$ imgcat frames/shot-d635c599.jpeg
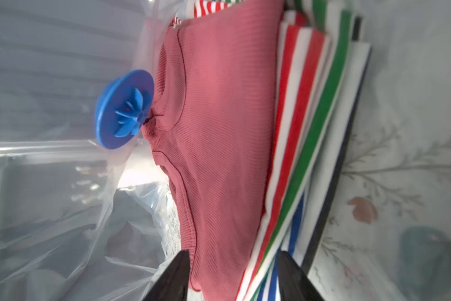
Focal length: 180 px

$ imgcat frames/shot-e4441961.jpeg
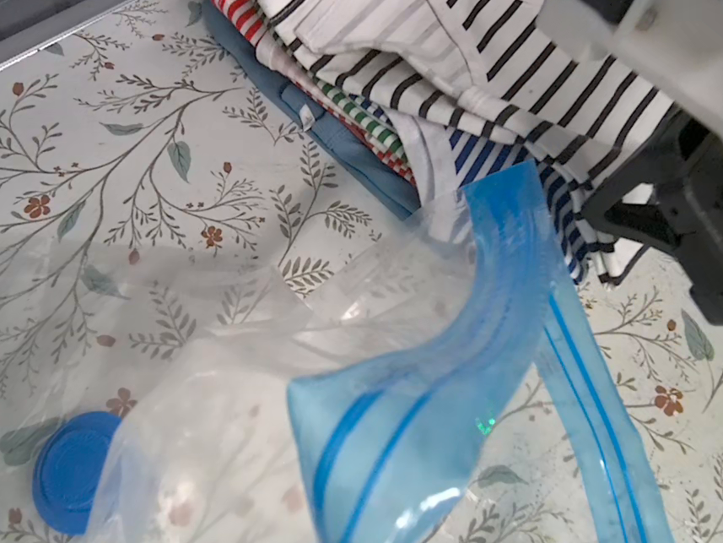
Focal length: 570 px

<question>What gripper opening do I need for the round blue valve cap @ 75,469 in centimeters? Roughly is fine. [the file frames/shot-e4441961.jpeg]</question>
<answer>Around 3 centimetres.</answer>
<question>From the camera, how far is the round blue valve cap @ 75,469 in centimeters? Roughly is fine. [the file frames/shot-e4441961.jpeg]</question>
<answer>Around 27 centimetres.</answer>
